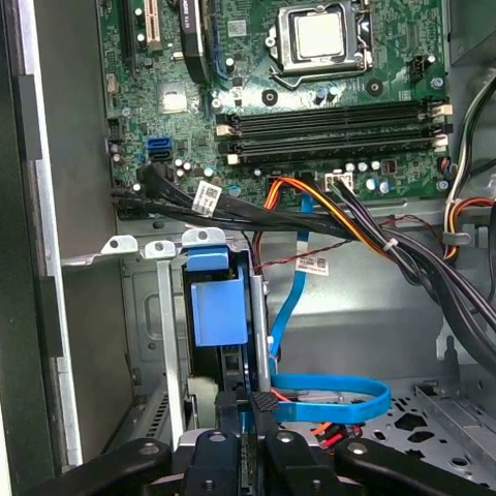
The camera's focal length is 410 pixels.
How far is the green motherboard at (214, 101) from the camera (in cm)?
29.4
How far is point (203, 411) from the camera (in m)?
0.174
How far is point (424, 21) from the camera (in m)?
0.288
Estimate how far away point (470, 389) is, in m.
0.294
